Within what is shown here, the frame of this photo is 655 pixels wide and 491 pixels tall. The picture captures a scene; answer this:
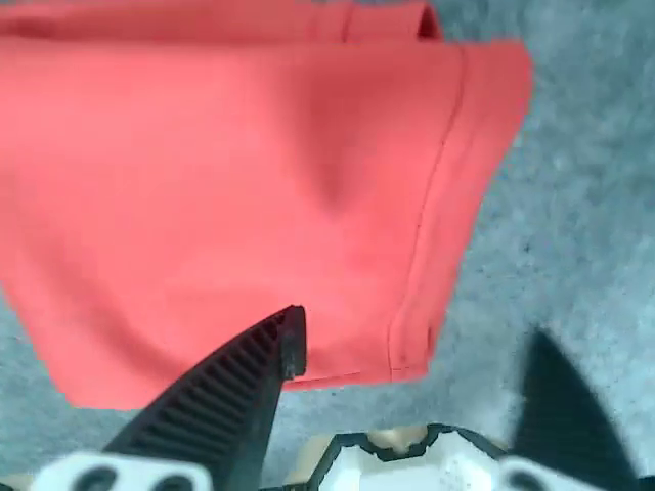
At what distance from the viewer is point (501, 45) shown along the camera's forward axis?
140 millimetres

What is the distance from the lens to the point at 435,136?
0.15 m

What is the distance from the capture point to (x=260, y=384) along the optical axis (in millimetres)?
101

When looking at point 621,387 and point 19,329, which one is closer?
point 19,329

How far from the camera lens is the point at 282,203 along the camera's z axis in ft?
0.55

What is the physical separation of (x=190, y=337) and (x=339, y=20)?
145mm

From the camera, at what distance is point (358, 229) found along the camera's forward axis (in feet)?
0.56

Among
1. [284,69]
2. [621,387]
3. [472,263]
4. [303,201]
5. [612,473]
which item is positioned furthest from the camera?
[621,387]

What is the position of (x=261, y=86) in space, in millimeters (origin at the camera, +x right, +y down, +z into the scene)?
(-23, -49, 141)

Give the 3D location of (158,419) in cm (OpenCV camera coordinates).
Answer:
(-3.3, 3.2, 8.6)

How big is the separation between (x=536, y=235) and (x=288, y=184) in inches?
3.92

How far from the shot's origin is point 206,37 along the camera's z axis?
135 millimetres

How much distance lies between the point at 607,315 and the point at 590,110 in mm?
102

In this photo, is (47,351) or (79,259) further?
(47,351)

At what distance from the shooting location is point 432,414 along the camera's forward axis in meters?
0.25

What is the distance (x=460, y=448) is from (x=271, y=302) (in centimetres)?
14.2

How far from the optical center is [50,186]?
0.16 meters
